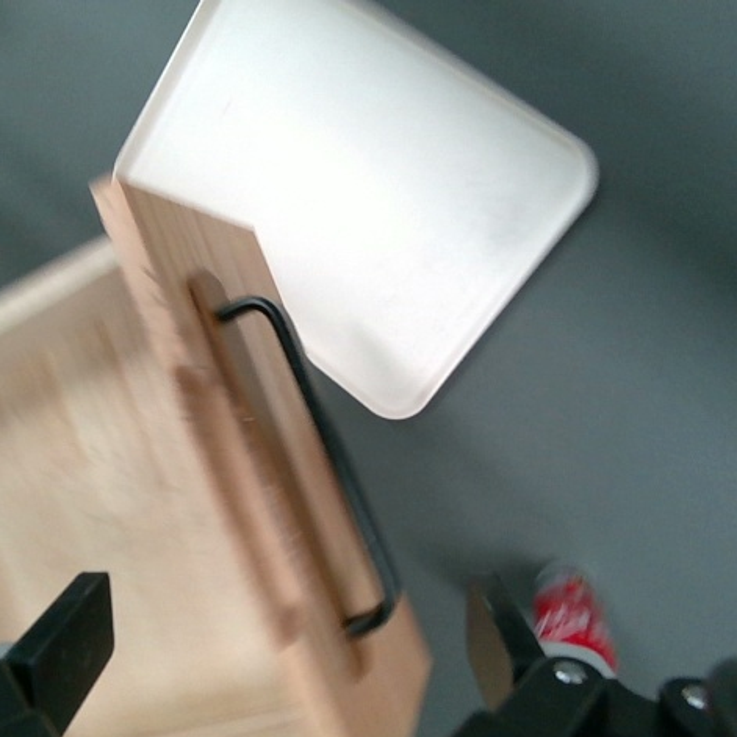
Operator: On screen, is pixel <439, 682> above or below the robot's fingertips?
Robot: below
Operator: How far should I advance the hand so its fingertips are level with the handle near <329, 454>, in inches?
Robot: 5.0 inches
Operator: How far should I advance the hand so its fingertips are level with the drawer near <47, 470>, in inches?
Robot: 8.1 inches
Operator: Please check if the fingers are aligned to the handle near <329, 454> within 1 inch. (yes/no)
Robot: yes
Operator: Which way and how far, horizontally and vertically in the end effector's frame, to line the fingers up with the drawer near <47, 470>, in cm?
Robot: 15.7 centimeters to the left, 3.1 centimeters down
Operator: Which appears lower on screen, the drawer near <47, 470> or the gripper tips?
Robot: the gripper tips
